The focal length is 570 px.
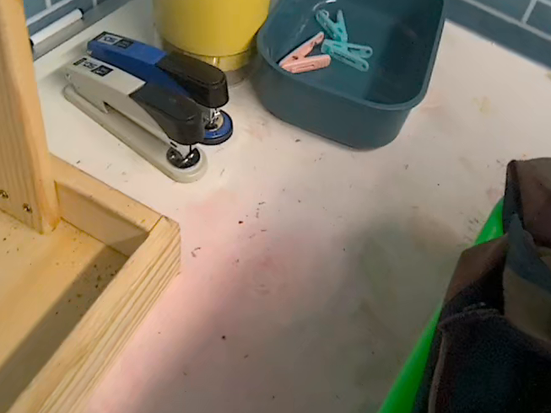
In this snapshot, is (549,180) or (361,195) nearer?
(549,180)

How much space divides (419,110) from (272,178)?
188 millimetres

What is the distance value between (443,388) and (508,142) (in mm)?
355

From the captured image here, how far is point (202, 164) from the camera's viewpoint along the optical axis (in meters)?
0.488

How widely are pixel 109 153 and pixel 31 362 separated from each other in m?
0.171

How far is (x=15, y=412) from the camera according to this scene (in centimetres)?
32.1

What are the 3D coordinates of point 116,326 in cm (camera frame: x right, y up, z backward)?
(-9.7, -6.7, -36.9)

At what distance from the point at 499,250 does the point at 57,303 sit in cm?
28.9

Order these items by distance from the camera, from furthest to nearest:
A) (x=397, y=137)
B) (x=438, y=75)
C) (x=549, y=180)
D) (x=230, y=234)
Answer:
(x=438, y=75), (x=397, y=137), (x=230, y=234), (x=549, y=180)

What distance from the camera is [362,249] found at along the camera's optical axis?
47.0 cm

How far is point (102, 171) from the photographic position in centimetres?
47.8

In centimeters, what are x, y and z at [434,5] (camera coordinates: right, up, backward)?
(18.1, 21.4, -61.4)

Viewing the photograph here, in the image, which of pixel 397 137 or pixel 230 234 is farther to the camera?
pixel 397 137

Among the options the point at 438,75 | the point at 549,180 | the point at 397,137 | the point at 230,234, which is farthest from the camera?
the point at 438,75

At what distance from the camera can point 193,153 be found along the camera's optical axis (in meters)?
0.489

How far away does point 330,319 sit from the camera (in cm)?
43.1

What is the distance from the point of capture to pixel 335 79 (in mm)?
586

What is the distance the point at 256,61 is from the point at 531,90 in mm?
325

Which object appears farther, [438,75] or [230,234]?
[438,75]

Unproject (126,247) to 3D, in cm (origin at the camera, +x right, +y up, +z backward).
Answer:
(-10.6, -2.5, -42.1)

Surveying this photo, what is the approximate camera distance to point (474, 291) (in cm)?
31.7

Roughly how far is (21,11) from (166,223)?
0.522ft

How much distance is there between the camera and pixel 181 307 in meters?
0.420
